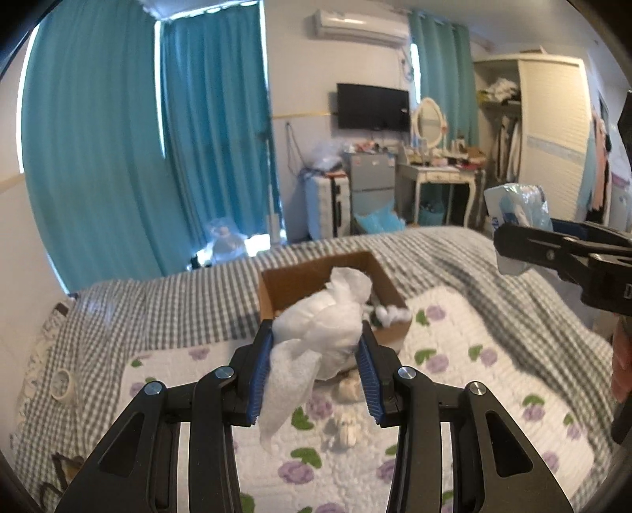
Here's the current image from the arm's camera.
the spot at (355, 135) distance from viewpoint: 194 cm
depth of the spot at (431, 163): 188 cm
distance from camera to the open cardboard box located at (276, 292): 47 cm
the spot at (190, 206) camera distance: 195 cm
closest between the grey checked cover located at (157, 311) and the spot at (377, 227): the grey checked cover located at (157, 311)
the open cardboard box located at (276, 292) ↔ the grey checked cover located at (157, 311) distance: 32 cm
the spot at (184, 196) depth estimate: 188 cm
